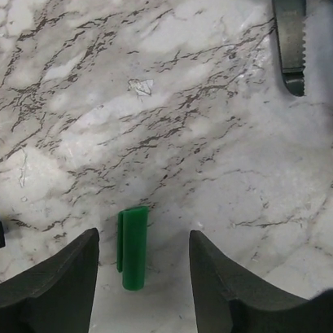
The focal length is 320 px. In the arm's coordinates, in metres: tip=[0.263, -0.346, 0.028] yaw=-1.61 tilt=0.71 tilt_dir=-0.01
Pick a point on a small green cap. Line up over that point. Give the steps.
Small green cap: pixel (133, 247)
Spot straight below the gripper: (143, 236)
Offset right in the picture ~ -0.005 m
Offset up in the picture ~ -0.005 m
Picture right, in the arm's axes = (cos(yaw), sin(yaw)) = (cos(-1.61), sin(-1.61)) = (-0.039, -0.999)
Picture up, in the arm's axes = (-sin(yaw), cos(yaw)) = (0.999, -0.039)
Move = offset right * picture right + offset up * picture up = -0.005 * (-0.039, -0.999) + (-0.005) * (0.999, -0.039) = (-0.005, 0.005) m
Target = tip + move = (0.263, -0.346) + (-0.005, 0.005) = (0.258, -0.341) m
Length of the move = sqrt((-0.005)**2 + 0.005**2) = 0.007 m
Already lined up (within 0.02 m)? 0.007 < 0.02, so yes
